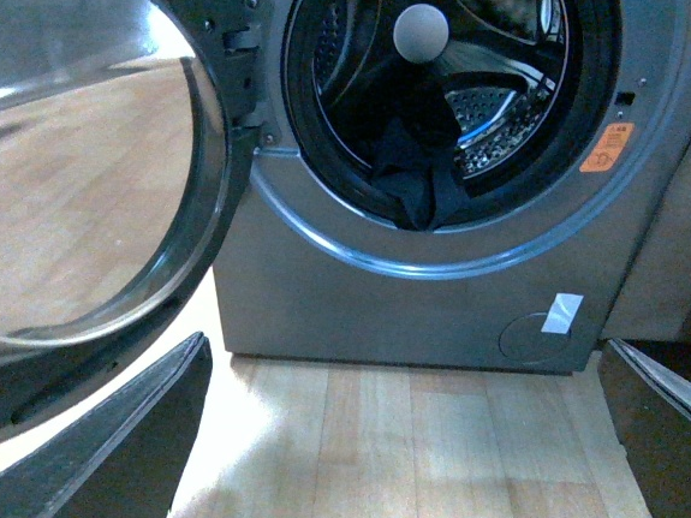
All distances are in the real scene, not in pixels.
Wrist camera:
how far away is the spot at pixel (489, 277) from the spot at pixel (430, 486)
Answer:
0.310 metres
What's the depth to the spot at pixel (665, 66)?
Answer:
0.520 metres
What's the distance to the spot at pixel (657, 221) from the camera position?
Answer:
0.660 metres
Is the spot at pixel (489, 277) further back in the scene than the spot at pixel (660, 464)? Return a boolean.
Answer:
true
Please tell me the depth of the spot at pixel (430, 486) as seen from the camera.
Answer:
0.658 metres
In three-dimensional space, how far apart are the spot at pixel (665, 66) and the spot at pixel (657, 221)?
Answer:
0.230 metres
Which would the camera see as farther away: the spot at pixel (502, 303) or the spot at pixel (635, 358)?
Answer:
the spot at pixel (502, 303)
